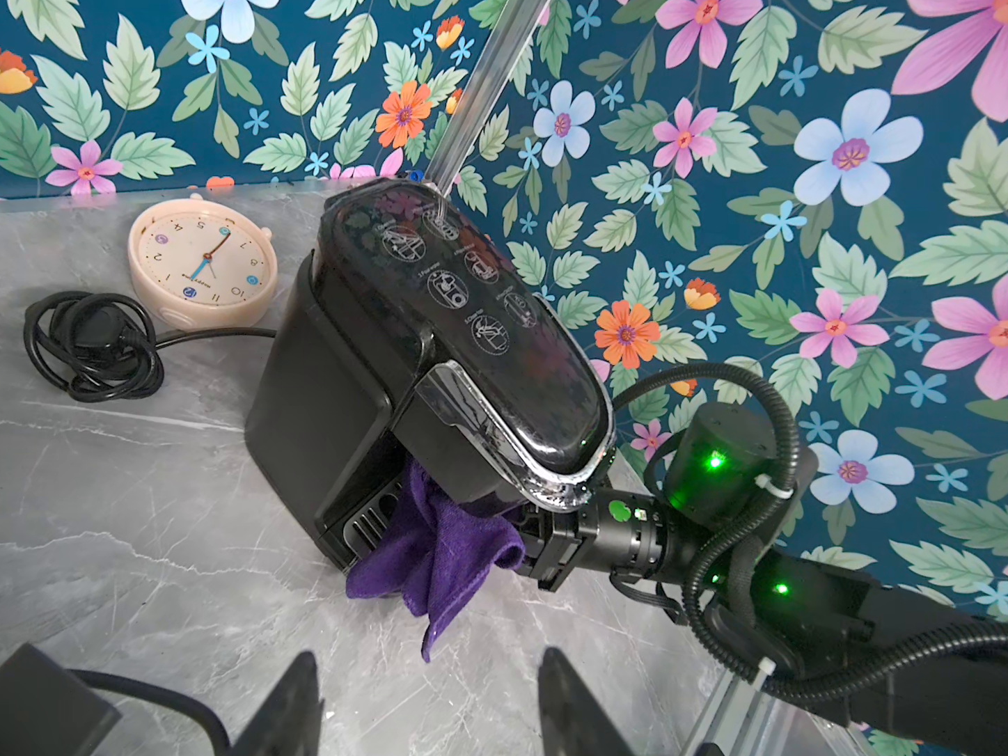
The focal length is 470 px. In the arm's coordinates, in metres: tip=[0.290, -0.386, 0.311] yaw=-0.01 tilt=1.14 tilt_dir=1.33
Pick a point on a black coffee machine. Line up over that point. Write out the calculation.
Black coffee machine: at (427, 363)
Spot straight below the gripper: (245, 732)
Offset right in the image ~ 0.027 m
Offset up in the image ~ 0.136 m
Image right, in the arm's axes = (cos(yaw), sin(yaw)) = (cos(-0.01), sin(-0.01)) = (1.000, -0.010)
Image up, in the arm's axes = (-sin(yaw), cos(yaw)) = (0.010, 1.000)
Move = offset right * image right + offset up * image up = 0.027 * (1.000, -0.010) + 0.136 * (0.010, 1.000) = (0.028, 0.136) m
New position = tip + move = (0.290, -0.386) + (0.028, 0.136) = (0.318, -0.250) m
Length of the move = sqrt(0.028**2 + 0.136**2) = 0.139 m
Lined up before the move (within 0.02 m)? 0.139 >= 0.02, so no
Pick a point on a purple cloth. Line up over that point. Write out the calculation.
Purple cloth: at (434, 547)
Spot straight below the gripper: (245, 732)
Offset right in the image ~ 0.080 m
Offset up in the image ~ 0.091 m
Image right, in the arm's axes = (cos(yaw), sin(yaw)) = (cos(-0.01), sin(-0.01)) = (1.000, -0.010)
Image up, in the arm's axes = (-sin(yaw), cos(yaw)) = (0.010, 1.000)
Move = offset right * image right + offset up * image up = 0.080 * (1.000, -0.010) + 0.091 * (0.010, 1.000) = (0.081, 0.090) m
New position = tip + move = (0.290, -0.386) + (0.081, 0.090) = (0.371, -0.296) m
Length of the move = sqrt(0.081**2 + 0.090**2) = 0.121 m
Lined up before the move (within 0.02 m)? 0.121 >= 0.02, so no
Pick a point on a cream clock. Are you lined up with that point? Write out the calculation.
Cream clock: at (199, 264)
Spot straight below the gripper: (245, 732)
Offset right in the image ~ -0.120 m
Offset up in the image ~ 0.337 m
Image right, in the arm's axes = (cos(yaw), sin(yaw)) = (cos(-0.01), sin(-0.01)) = (1.000, -0.010)
Image up, in the arm's axes = (-sin(yaw), cos(yaw)) = (0.010, 1.000)
Move = offset right * image right + offset up * image up = -0.120 * (1.000, -0.010) + 0.337 * (0.010, 1.000) = (-0.117, 0.338) m
New position = tip + move = (0.290, -0.386) + (-0.117, 0.338) = (0.173, -0.048) m
Length of the move = sqrt((-0.117)**2 + 0.338**2) = 0.358 m
Lined up (within 0.02 m)? 0.358 >= 0.02, so no
